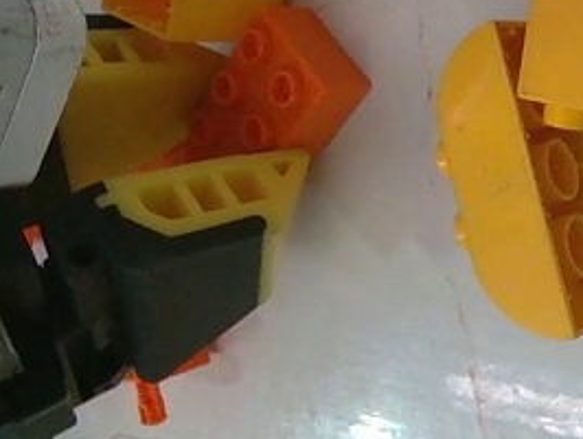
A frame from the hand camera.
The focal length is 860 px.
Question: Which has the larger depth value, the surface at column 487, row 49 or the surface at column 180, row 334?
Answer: The surface at column 180, row 334.

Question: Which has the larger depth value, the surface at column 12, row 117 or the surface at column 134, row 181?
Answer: The surface at column 134, row 181.

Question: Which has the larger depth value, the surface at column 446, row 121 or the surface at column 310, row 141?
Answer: The surface at column 310, row 141.

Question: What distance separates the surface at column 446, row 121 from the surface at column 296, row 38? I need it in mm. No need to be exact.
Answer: 63 mm.

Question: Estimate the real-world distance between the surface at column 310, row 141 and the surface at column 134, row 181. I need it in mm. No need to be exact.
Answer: 56 mm.

